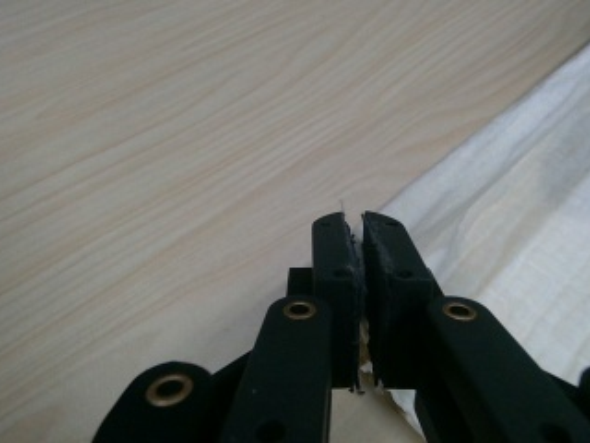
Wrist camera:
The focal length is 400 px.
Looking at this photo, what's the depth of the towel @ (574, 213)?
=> 18.5 centimeters
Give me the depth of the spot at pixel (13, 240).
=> 19.3 centimeters
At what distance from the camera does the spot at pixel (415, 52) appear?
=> 26.7 centimeters
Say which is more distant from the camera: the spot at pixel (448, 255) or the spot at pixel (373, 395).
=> The spot at pixel (448, 255)
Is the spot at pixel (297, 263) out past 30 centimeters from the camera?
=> No
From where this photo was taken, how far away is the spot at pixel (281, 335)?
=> 6.8 centimeters
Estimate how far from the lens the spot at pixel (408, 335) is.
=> 8.0 centimeters
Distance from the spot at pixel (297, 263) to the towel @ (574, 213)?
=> 13.6 centimeters
